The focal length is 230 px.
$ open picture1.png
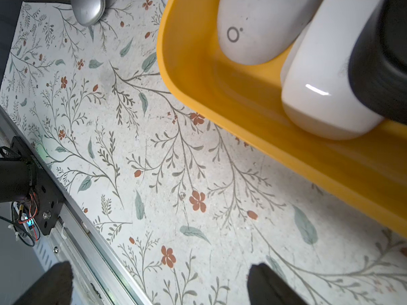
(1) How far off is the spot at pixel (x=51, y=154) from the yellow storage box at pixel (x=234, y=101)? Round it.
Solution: 0.30 meters
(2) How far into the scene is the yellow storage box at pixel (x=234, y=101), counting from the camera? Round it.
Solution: 0.20 meters
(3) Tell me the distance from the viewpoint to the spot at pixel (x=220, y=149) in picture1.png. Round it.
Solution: 0.21 meters
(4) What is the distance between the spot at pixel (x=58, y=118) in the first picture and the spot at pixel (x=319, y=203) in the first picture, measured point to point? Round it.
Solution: 0.35 meters
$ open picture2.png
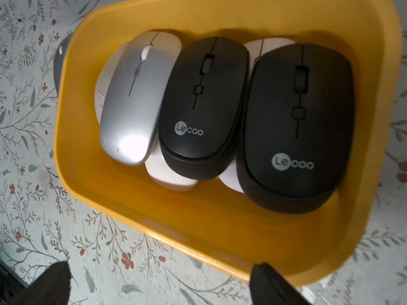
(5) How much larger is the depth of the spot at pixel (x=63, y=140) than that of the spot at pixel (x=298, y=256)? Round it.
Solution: 0.07 meters
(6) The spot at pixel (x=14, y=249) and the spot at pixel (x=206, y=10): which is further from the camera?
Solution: the spot at pixel (x=14, y=249)
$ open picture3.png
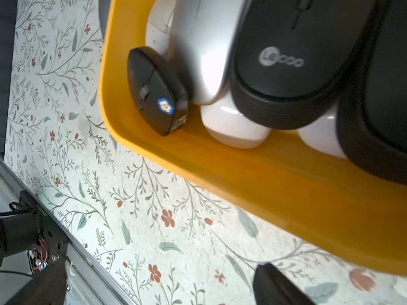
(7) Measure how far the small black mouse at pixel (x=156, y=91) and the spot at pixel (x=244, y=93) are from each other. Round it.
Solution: 0.06 meters
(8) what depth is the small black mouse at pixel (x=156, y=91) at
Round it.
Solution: 0.15 meters
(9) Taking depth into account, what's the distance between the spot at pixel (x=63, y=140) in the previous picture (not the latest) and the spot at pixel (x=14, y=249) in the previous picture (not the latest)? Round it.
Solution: 0.28 meters
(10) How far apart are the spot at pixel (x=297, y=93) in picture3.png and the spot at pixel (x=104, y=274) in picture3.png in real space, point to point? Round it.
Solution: 0.32 meters
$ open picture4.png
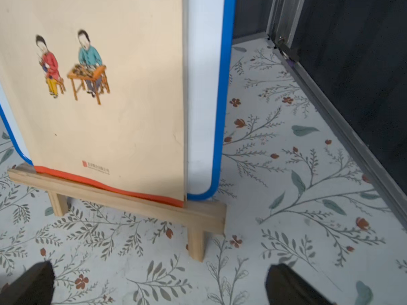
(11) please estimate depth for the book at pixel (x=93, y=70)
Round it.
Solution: 0.14 meters
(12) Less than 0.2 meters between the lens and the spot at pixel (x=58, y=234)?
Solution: no
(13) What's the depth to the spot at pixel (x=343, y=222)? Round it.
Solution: 0.28 meters
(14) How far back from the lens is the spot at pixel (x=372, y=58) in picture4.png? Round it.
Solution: 0.34 meters
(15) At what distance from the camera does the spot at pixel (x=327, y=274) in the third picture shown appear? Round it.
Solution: 0.18 meters
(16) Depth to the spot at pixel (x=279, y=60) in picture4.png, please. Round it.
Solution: 0.42 meters
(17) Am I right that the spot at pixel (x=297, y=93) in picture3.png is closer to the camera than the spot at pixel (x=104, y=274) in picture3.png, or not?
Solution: yes
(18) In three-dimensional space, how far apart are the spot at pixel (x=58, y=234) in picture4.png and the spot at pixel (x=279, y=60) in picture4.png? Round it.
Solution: 0.43 meters
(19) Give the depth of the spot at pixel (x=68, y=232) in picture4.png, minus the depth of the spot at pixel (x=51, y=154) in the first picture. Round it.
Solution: -0.07 meters
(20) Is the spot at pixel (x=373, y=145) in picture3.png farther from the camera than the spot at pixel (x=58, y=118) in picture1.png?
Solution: no
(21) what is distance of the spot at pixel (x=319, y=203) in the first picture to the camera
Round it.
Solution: 0.18 meters
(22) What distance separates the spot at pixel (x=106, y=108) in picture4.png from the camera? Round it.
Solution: 0.16 meters
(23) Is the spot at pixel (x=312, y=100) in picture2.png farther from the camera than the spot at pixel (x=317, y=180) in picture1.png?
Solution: yes
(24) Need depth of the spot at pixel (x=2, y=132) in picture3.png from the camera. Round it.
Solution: 0.52 meters
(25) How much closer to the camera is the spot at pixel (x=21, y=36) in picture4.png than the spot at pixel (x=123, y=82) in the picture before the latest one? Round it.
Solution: 0.07 meters
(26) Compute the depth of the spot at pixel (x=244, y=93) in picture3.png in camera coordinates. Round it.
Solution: 0.14 meters
